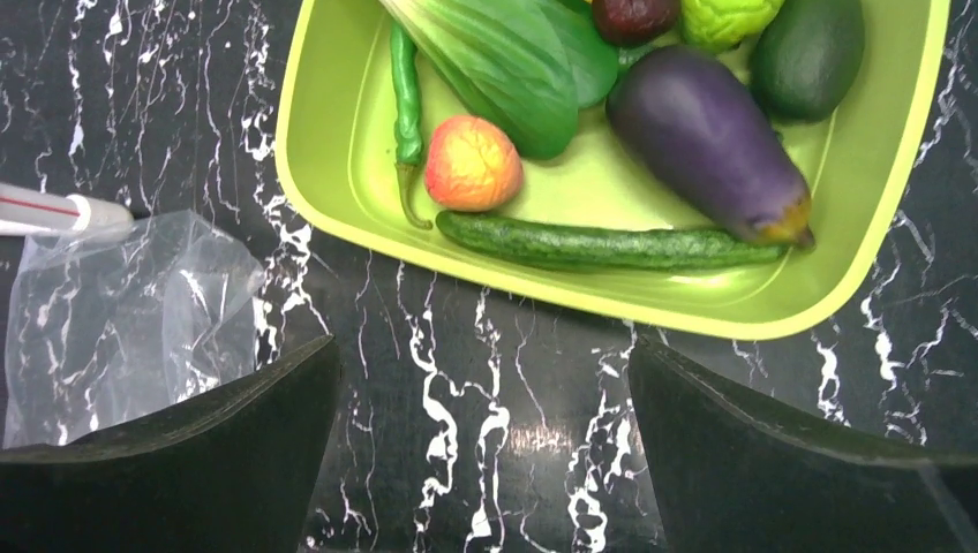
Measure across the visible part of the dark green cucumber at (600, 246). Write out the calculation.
Actual span ~ 21.7 cm
Opposite edges: (445, 236), (776, 259)
Span in pixels = sqrt((776 - 445)**2 + (259 - 236)**2) = 332 px
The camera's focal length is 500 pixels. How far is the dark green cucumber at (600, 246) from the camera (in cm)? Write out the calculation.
Depth = focal length * actual span / span in pixels = 500 * 21.7 / 332 = 32.7 cm
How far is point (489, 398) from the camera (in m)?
0.363
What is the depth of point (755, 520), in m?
0.079
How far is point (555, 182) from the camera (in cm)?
35.9
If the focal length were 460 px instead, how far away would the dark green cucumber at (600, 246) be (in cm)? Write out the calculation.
Depth = focal length * actual span / span in pixels = 460 * 21.7 / 332 = 30.1 cm
